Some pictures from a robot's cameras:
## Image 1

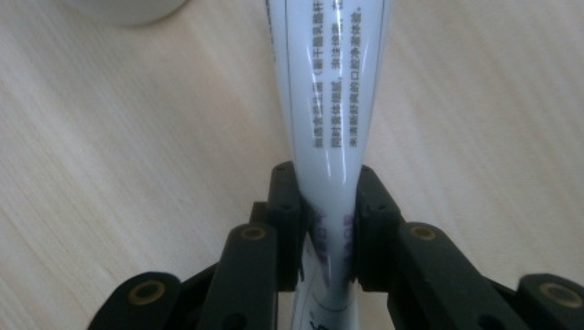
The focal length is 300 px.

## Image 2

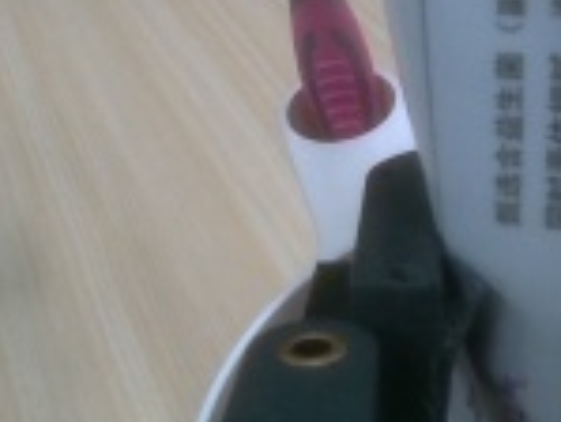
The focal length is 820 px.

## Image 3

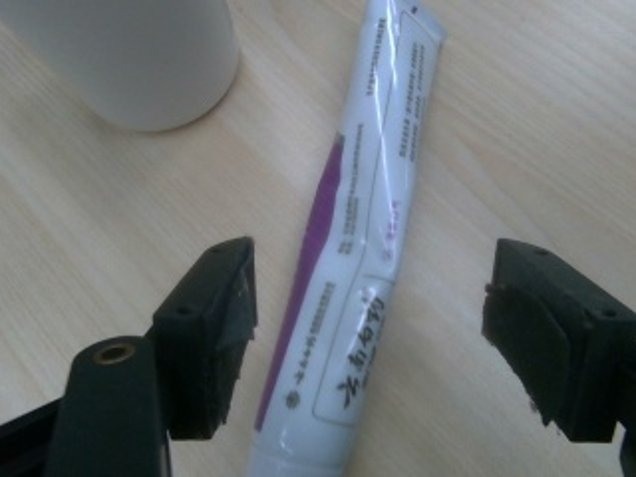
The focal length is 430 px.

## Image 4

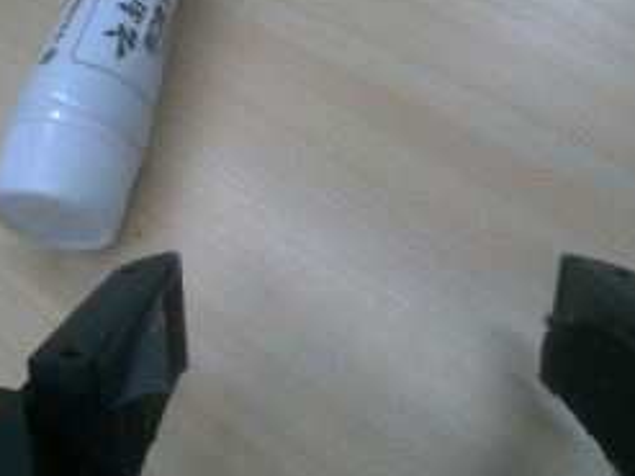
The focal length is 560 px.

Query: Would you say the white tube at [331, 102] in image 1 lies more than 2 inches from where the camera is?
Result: yes
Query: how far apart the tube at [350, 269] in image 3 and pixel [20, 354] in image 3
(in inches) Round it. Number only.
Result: 5
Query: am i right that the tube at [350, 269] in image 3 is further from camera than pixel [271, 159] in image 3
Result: no
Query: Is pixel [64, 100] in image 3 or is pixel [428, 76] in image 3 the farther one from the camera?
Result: pixel [64, 100] in image 3
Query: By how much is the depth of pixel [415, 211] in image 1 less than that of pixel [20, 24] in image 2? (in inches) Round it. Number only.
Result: 10
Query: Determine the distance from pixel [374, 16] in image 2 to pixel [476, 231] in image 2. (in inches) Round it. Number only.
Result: 11
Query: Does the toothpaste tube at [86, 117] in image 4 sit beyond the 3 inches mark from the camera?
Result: yes
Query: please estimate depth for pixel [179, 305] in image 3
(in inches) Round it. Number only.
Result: 3
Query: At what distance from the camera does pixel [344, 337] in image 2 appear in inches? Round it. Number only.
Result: 3
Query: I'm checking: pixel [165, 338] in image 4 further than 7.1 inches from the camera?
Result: no
